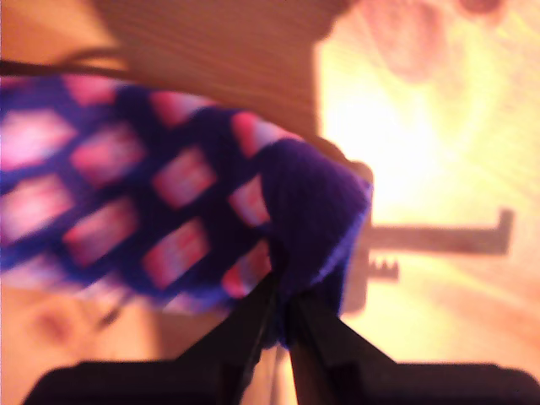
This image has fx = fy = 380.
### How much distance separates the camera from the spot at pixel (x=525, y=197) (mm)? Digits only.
137

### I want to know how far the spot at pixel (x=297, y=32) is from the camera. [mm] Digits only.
128

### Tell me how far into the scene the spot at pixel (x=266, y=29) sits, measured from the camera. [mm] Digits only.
128

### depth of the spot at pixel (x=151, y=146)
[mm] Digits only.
135

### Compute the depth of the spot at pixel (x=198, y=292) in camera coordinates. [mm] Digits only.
144

